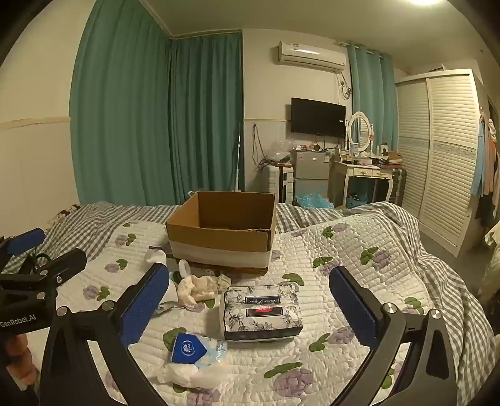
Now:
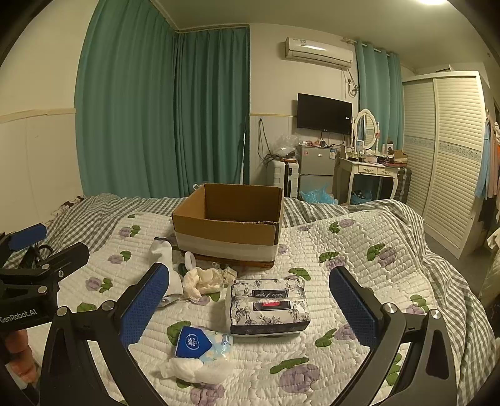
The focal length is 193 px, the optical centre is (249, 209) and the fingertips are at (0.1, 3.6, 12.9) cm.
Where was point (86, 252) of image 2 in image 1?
[83, 258]
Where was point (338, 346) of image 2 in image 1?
[331, 350]
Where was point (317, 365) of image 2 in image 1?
[310, 369]
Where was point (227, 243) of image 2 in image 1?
[221, 250]
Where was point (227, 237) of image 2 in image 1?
[221, 245]
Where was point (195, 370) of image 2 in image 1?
[190, 375]
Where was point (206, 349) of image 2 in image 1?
[201, 355]
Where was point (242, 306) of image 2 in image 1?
[236, 313]
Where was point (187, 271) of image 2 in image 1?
[181, 279]
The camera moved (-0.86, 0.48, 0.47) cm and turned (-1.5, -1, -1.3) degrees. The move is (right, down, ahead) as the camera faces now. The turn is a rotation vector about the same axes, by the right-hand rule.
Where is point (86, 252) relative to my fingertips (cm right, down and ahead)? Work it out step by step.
In image 1: (83, 258)
Lens distortion: too large to triangulate
Estimated depth ≈ 11.3 cm
Right of the camera ≈ -13.4 cm
Down from the camera ≈ 3.5 cm
From the fingertips = (right, down, depth) − fingertips = (-13.4, 3.5, 11.3) − (0.1, 3.6, 12.9) = (-13.5, -0.1, -1.6) cm
Between the fingers? no
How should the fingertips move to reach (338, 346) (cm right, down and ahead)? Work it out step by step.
In image 1: (331, 350)
Lens distortion: too large to triangulate
Estimated depth ≈ 19.1 cm
Right of the camera ≈ 12.0 cm
Down from the camera ≈ 18.4 cm
From the fingertips = (right, down, depth) − fingertips = (12.0, 18.4, 19.1) − (0.1, 3.6, 12.9) = (11.9, 14.8, 6.2) cm
Between the fingers? no
